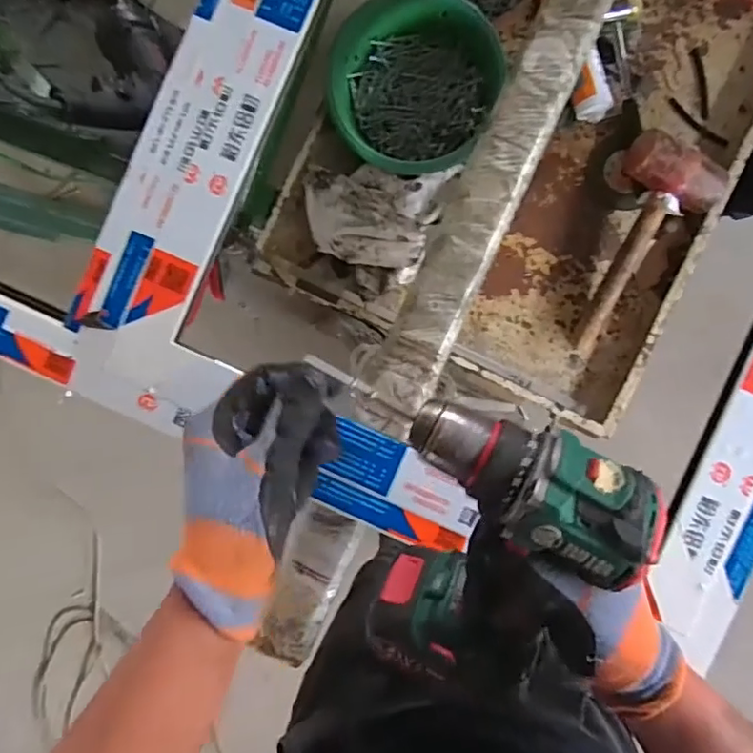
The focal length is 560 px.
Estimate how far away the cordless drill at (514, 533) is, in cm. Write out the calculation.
Endpoints: (411, 446), (663, 507)
Real size ≈ 16.1 cm
Size in pixels = sqrt((663 - 411)^2 + (507 - 446)^2) = 259 px
Depth = focal length * real size / size in pixels = 560 * 16.1 / 259 = 34.8 cm
